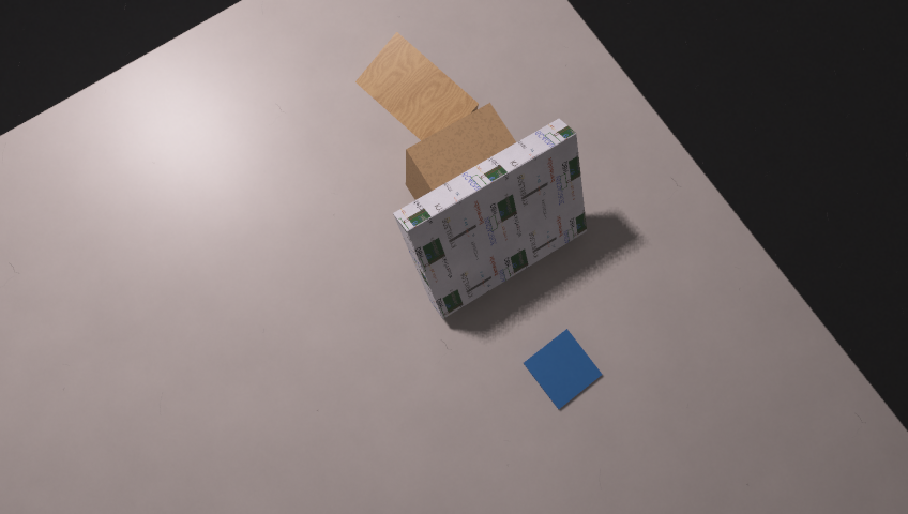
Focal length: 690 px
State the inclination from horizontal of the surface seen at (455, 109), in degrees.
19

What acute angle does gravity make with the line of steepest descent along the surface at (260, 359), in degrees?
90

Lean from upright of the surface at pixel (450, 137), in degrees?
90

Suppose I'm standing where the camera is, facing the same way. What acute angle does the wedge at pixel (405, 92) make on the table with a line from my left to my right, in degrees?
42

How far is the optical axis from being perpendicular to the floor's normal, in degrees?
77

